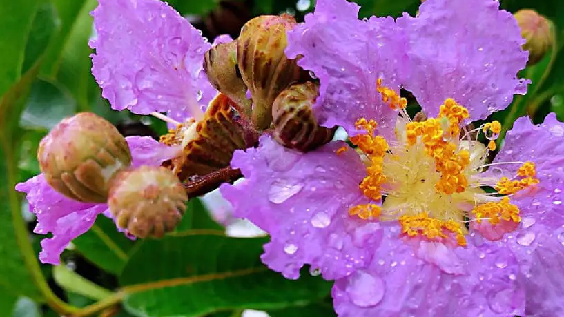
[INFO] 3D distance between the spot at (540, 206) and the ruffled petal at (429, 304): 2.3 centimetres
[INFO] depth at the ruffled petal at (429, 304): 13.2 centimetres
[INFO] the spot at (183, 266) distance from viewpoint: 19.5 centimetres
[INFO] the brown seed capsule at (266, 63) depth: 12.8 centimetres
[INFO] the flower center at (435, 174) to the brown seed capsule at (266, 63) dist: 3.4 centimetres
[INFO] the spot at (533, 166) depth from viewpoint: 14.3 centimetres
